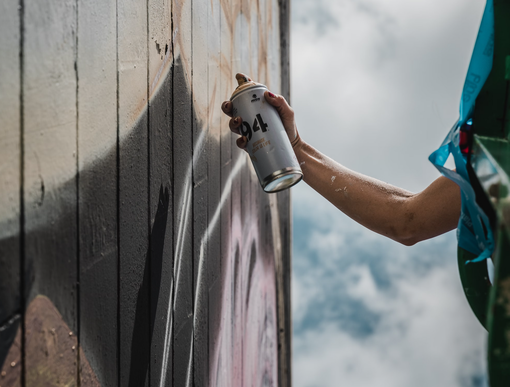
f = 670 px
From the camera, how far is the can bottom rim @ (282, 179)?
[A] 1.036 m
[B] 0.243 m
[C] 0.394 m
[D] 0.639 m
[A] 1.036 m
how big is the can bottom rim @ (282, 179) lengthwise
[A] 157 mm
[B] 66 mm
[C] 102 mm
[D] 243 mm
[B] 66 mm
